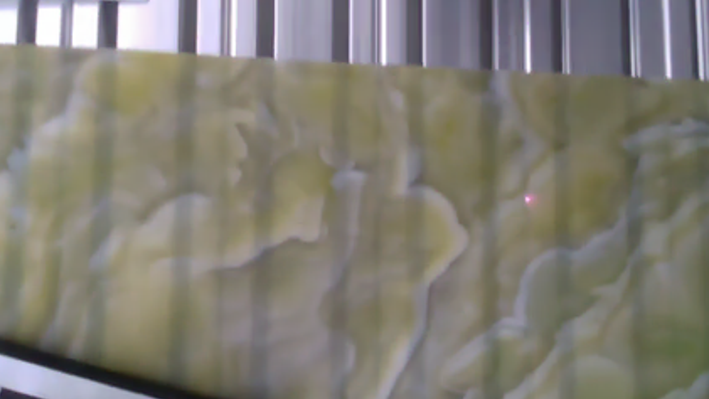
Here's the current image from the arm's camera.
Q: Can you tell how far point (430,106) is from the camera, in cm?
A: 38.7
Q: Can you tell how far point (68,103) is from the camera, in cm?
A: 37.4
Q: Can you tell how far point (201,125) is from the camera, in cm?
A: 37.7
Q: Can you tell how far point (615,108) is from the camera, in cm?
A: 39.5
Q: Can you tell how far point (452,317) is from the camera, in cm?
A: 37.3
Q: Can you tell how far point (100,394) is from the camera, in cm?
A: 34.2
